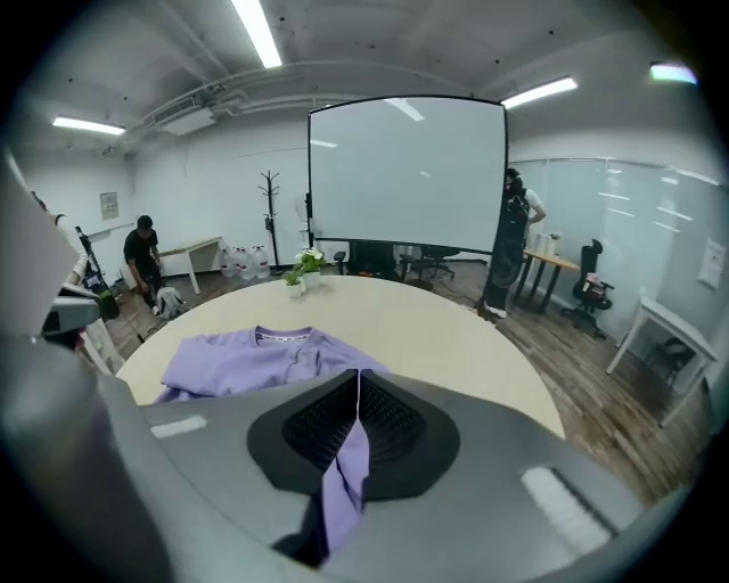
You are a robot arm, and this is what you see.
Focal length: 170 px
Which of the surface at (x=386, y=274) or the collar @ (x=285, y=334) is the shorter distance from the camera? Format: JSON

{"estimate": "collar @ (x=285, y=334)"}

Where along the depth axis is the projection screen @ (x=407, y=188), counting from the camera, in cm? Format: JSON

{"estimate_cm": 88.2}

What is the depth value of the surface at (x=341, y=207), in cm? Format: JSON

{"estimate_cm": 104.4}

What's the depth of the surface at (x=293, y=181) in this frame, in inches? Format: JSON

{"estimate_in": 98.5}

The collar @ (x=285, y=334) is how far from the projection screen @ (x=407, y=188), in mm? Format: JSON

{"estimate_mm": 945}

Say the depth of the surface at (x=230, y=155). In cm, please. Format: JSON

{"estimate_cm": 213.1}

